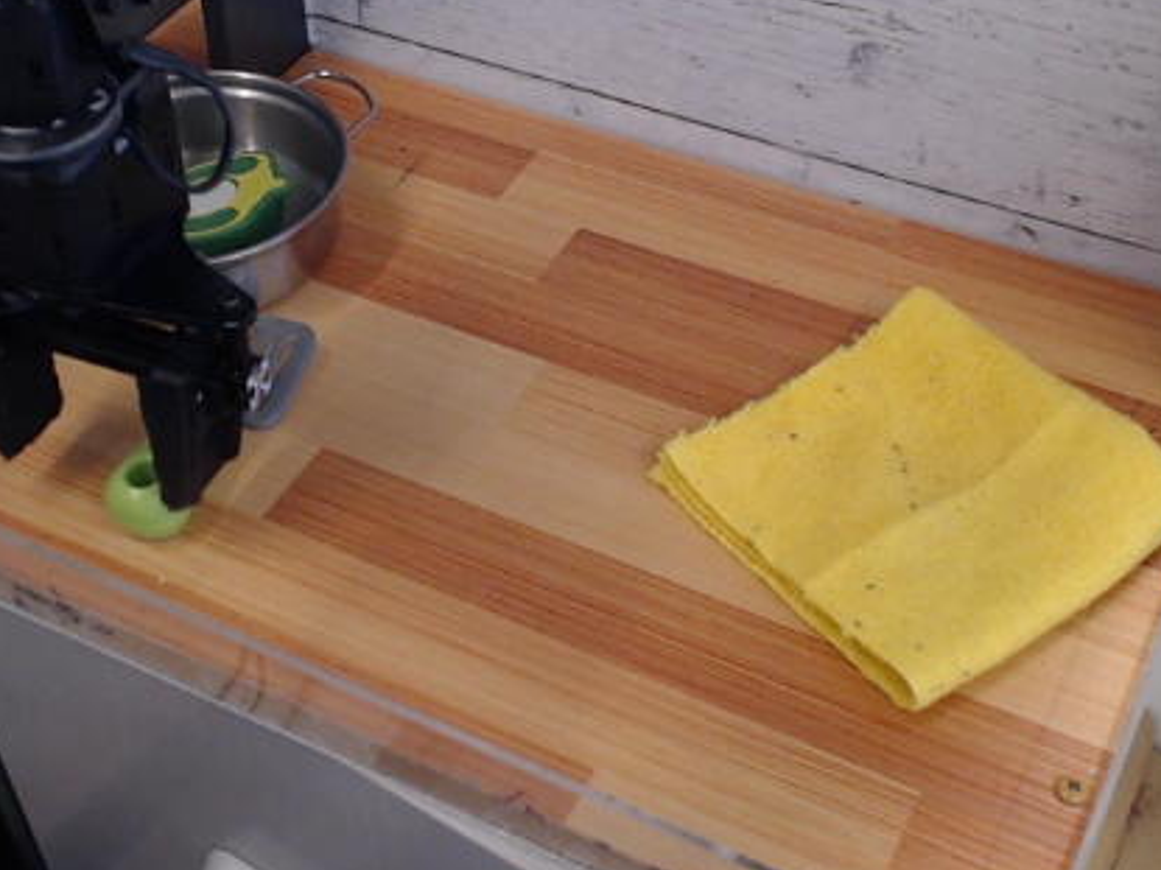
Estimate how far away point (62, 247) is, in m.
0.400
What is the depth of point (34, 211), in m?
0.396
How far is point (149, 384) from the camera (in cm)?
41.5
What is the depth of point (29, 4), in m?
0.360
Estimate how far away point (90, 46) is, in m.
0.379
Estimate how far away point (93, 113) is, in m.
0.386
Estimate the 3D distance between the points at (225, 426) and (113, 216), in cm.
6.9
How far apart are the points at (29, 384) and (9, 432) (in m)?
0.014
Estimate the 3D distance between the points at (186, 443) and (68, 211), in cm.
6.6
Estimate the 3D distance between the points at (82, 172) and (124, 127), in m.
0.018
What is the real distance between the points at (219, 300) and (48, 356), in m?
0.086
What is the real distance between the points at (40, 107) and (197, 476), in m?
0.104
